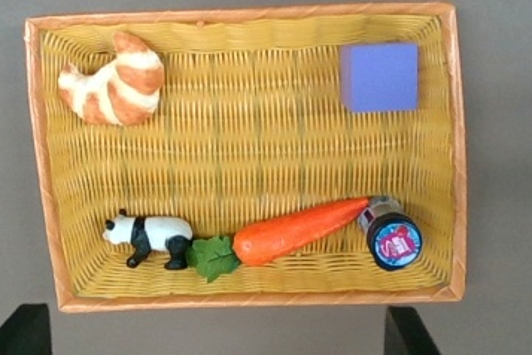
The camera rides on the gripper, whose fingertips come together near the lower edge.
how far to strafe and how far to raise or lower to aim at the basket located at (251, 139)
In cm, please.
right 0.7, up 0.7

how much to nudge the hand left or right for the croissant located at (118, 94)
In cm, please.
left 11.8

how much further does the gripper need to advance to be level with the croissant located at (118, 94)
In cm, please. Digits only.
38.7

